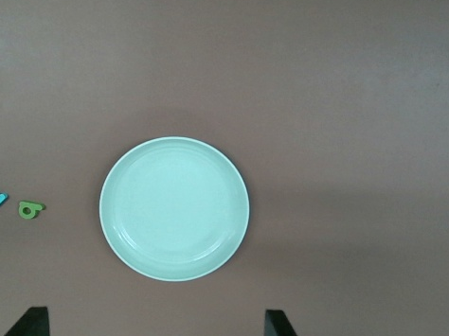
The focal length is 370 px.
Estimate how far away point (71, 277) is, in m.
0.537
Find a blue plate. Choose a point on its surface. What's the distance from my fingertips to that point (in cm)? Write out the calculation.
Where the fingertips would meet: pixel (160, 317), depth ≈ 16.4 cm
Blue plate: pixel (174, 201), depth ≈ 50.7 cm
Forward = object depth − fingertip depth = 50.7 − 16.4 = 34.3 cm
Right of the fingertips ≈ -0.2 cm
Down from the fingertips ≈ -3.6 cm
Straight-line distance = √(forward² + right² + down²) = √(34.3² + (-0.2)² + (-3.6)²) = 34.5 cm
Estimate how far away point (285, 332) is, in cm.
12.6
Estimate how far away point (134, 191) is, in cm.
50.4
